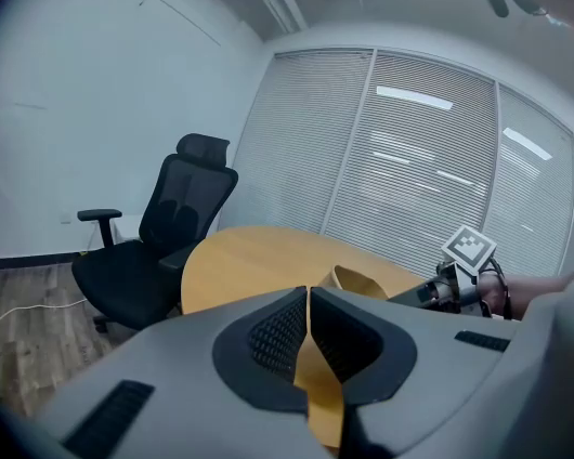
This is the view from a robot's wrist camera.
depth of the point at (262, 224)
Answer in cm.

161.7 centimeters from the camera.

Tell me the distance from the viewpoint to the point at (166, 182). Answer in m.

Estimated at 0.932 meters.

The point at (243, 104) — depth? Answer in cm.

156.4 centimeters or so.

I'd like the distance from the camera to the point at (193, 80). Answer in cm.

That's 110.9 centimeters.

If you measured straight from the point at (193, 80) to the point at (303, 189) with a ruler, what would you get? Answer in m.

1.533 meters

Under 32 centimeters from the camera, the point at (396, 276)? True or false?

false

